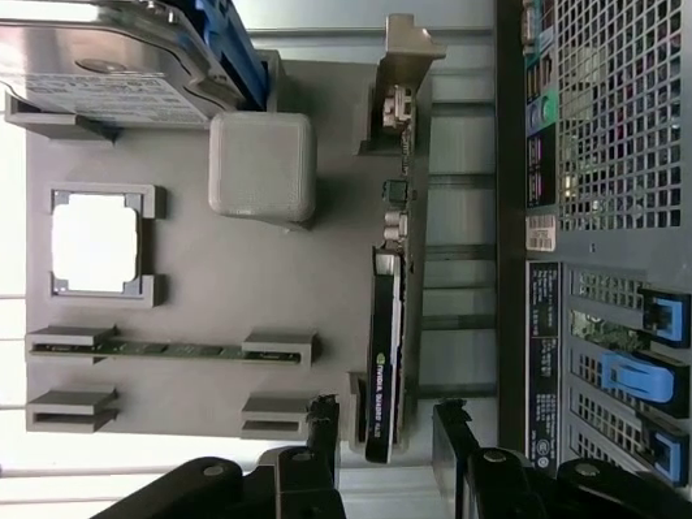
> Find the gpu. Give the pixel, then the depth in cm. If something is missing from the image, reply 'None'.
(386, 342), 20.9 cm
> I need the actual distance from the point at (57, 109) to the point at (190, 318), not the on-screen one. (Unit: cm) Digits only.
12.0
